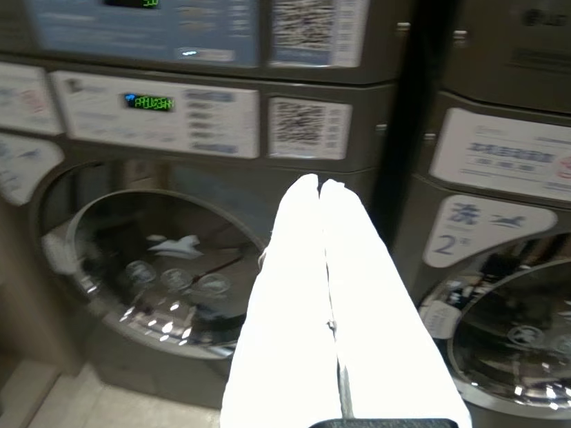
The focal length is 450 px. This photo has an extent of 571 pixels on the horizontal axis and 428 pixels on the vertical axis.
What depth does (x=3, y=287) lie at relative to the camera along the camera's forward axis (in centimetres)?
101.1

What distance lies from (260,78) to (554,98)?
13.33 inches

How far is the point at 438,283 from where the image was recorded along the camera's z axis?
2.483 ft

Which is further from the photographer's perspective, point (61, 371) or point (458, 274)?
point (61, 371)

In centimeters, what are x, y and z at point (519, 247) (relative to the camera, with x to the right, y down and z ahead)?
(34.4, 5.0, 67.2)

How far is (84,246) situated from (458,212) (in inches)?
26.46

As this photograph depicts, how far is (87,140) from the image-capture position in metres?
0.663

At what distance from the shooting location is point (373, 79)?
555 mm

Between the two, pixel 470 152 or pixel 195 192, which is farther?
pixel 195 192

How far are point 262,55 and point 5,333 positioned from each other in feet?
3.546

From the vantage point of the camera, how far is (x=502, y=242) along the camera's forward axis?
668 millimetres

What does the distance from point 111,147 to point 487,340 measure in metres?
0.732

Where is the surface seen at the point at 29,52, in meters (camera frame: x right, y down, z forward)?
(-0.331, -0.209, 0.581)

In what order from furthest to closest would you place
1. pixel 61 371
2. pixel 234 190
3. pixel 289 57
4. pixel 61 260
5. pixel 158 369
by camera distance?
1. pixel 61 371
2. pixel 158 369
3. pixel 61 260
4. pixel 234 190
5. pixel 289 57

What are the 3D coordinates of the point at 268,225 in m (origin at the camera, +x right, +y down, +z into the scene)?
(-0.029, 0.019, 0.736)

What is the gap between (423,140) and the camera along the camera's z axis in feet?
2.017

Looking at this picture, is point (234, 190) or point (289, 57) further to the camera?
point (234, 190)

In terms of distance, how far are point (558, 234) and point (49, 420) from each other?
126.9cm

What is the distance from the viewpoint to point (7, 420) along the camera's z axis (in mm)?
1139

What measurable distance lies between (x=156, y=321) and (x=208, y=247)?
11.15 inches

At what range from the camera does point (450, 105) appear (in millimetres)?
562

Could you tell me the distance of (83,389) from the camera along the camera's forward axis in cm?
125.1

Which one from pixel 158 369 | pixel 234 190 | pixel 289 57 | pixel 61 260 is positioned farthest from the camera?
pixel 158 369
